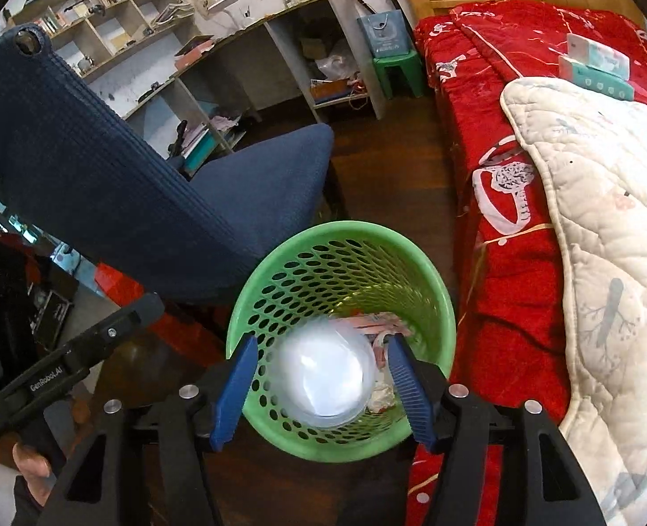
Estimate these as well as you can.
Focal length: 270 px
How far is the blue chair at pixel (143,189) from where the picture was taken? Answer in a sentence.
That's 212 mm.
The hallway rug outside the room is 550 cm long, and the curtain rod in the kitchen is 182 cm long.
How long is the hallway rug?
550 cm
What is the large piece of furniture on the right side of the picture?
A bed
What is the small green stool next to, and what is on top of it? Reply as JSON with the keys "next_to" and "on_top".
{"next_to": "bed", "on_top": "blue bag or container"}
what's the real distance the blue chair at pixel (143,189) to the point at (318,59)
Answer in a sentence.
I'd say 1474 mm.
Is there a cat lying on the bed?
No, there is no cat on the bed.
